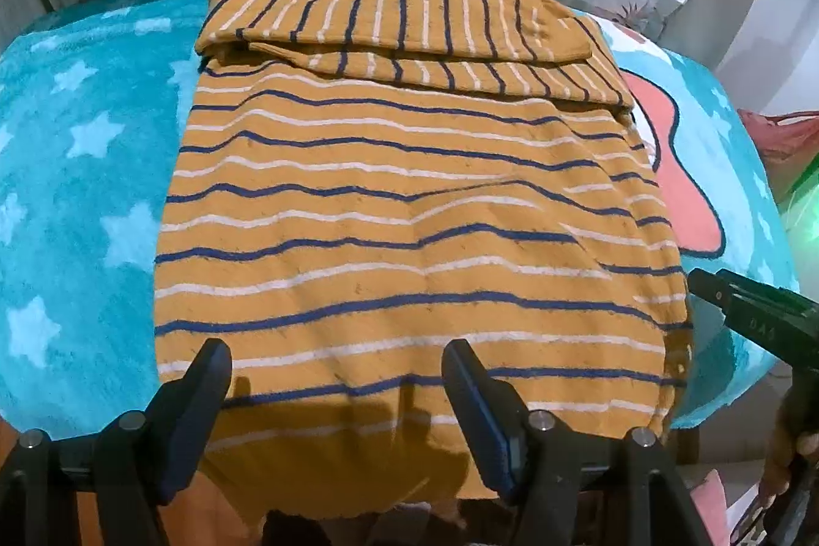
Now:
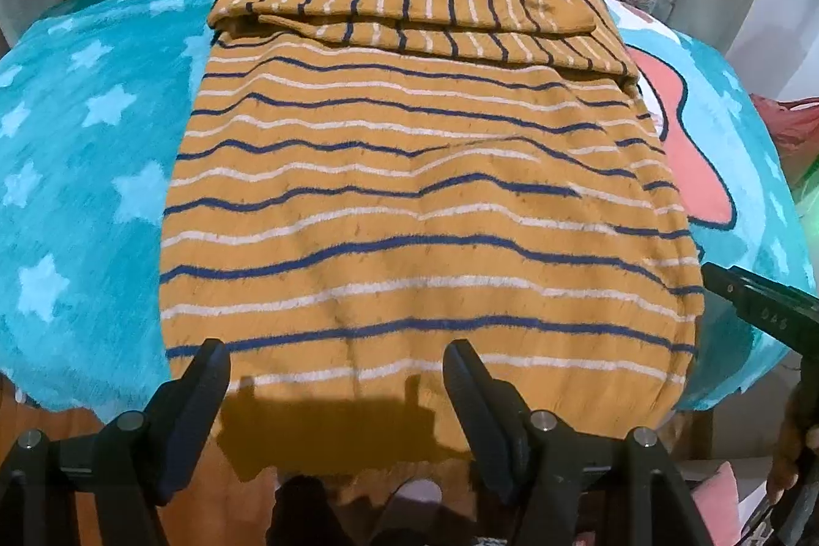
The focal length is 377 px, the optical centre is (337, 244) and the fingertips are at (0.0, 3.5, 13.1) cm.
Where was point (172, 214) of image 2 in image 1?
[165, 262]
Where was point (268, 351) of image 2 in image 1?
[270, 407]
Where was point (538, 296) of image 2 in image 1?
[534, 344]
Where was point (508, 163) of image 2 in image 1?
[507, 210]
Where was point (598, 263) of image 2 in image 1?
[592, 309]
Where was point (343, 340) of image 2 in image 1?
[343, 396]
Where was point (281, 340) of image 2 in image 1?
[282, 396]
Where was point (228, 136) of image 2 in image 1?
[220, 178]
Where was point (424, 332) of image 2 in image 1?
[425, 387]
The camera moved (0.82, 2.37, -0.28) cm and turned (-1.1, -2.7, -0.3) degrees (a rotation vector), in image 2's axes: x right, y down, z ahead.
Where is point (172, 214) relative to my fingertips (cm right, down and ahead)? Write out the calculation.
Match in image 1: (165, 262)
Lens distortion: too large to triangulate
Depth by eye ≈ 20.7 cm
Right of the camera ≈ -9.7 cm
Down from the camera ≈ -1.8 cm
From the fingertips = (right, down, depth) - fingertips = (-9.7, -1.8, 20.7) - (0.0, 3.5, 13.1) = (-9.7, -5.3, 7.6) cm
Is that point where the fingertips would close? no
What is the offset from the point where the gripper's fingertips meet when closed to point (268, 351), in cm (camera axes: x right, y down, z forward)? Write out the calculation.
Match in image 1: (270, 407)
Lens distortion: too large to triangulate
Depth by eye ≈ 17.4 cm
Right of the camera ≈ -3.3 cm
Down from the camera ≈ 5.2 cm
From the fingertips = (right, down, depth) - fingertips = (-3.3, 5.2, 17.4) - (0.0, 3.5, 13.1) = (-3.3, 1.7, 4.3) cm
Is that point where the fingertips would close? no
